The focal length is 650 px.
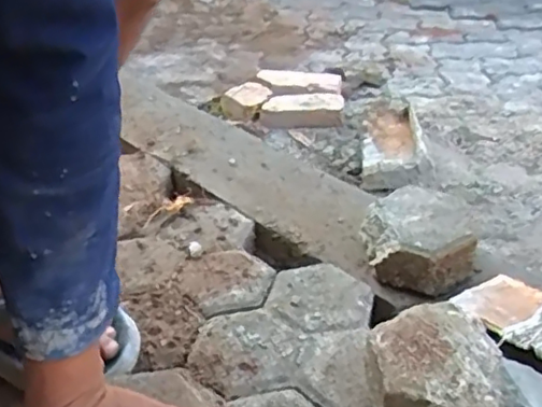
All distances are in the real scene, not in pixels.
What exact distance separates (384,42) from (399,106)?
19.62 inches

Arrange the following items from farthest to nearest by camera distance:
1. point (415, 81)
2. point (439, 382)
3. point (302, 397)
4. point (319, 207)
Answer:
point (415, 81)
point (319, 207)
point (302, 397)
point (439, 382)

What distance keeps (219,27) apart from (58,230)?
1.95 meters

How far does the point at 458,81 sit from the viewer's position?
1.78 metres

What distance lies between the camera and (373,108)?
159.3cm

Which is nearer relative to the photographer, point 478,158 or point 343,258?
point 343,258

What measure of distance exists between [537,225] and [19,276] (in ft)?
3.48

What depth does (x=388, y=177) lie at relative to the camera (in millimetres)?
1340

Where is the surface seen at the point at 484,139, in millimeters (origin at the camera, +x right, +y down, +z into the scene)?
(466, -139, 1492)

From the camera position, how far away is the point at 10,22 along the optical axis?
295 mm

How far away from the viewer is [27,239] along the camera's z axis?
356 millimetres

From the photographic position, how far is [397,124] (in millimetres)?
1445

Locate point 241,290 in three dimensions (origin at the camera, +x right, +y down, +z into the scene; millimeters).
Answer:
(-30, 87, 652)

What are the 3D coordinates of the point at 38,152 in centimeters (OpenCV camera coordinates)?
(-12.4, -2.7, 33.9)

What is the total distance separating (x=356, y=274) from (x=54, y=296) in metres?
0.38

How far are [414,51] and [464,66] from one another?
0.16 m

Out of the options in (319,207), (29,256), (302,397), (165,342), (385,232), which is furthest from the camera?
(319,207)

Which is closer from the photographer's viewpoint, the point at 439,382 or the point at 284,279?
the point at 439,382

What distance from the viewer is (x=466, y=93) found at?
1.70 m

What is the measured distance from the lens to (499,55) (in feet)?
6.48

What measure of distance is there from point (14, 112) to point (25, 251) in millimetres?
81

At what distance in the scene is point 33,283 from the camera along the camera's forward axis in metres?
0.36

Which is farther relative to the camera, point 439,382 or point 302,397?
point 302,397
